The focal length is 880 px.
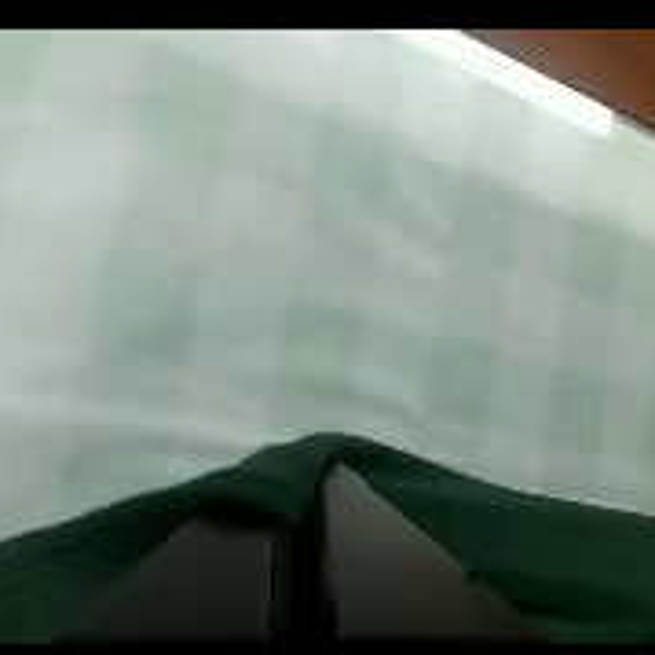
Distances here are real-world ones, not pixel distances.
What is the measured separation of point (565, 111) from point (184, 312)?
0.778 feet

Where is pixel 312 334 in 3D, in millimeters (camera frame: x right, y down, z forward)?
(-6, 3, 371)

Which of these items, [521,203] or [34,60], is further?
[521,203]

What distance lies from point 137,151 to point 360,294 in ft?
0.370

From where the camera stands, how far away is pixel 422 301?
15.83 inches

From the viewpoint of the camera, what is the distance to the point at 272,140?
1.202ft

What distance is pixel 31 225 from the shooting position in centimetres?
31.3

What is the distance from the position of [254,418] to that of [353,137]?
131 mm

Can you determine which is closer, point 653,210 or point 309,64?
point 309,64

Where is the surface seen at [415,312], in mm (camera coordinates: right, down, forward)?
(40, -7, 399)

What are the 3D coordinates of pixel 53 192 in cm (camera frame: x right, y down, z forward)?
(-9.9, -4.9, 31.8)

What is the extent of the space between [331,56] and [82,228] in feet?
0.448

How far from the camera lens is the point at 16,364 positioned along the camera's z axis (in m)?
0.306

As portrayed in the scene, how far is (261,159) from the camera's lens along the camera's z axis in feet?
1.191

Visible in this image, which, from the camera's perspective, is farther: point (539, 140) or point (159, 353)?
point (539, 140)

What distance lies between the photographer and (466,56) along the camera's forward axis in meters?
0.424

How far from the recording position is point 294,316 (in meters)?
0.367

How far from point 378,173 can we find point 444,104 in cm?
5.3

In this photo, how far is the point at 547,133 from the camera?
17.69 inches

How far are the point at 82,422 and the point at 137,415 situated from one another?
2.1 centimetres

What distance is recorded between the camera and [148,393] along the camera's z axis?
1.085 feet
